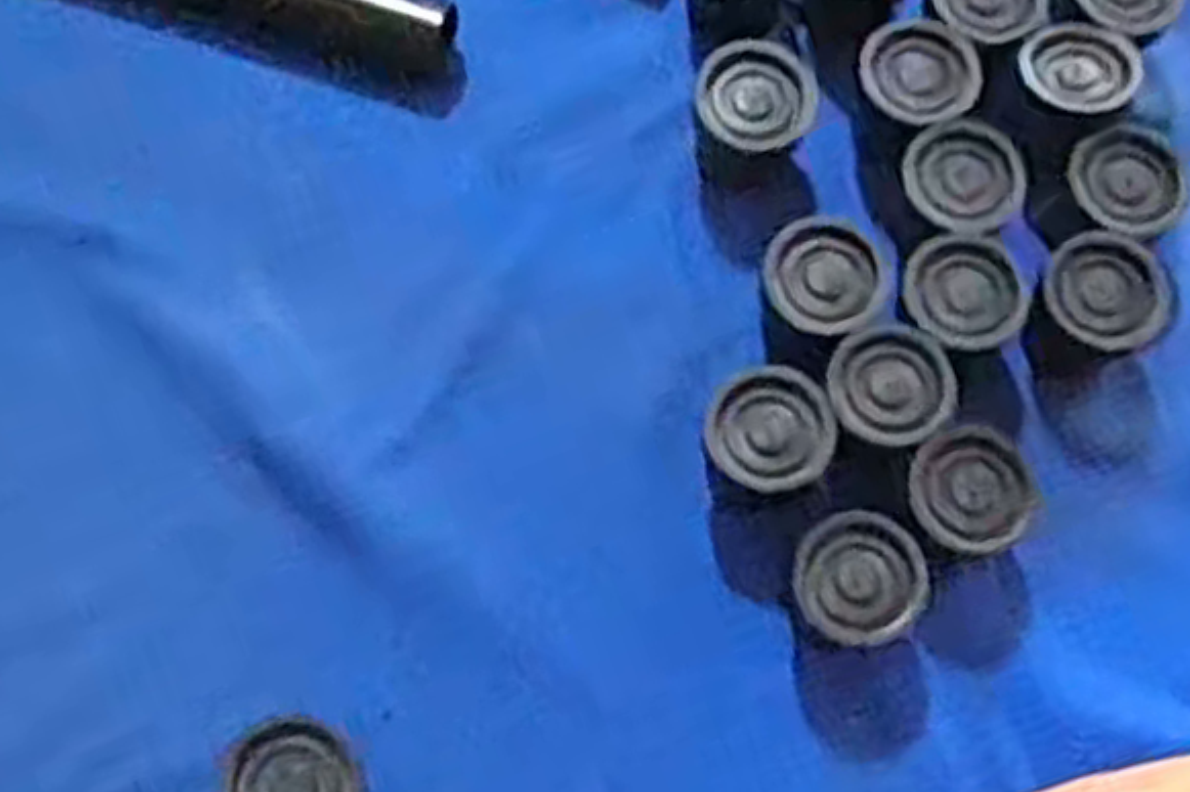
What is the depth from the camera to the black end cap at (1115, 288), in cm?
40.2
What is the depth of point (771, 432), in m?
0.374
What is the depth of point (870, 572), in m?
0.364
